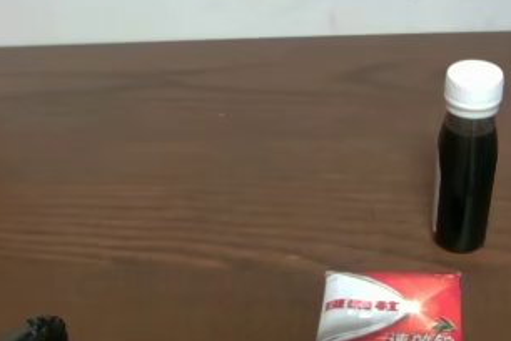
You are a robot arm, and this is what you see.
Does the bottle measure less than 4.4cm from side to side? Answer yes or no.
Yes.
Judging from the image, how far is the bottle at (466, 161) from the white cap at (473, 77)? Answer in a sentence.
I get 4.8cm.
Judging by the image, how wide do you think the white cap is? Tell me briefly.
About 2.9cm.
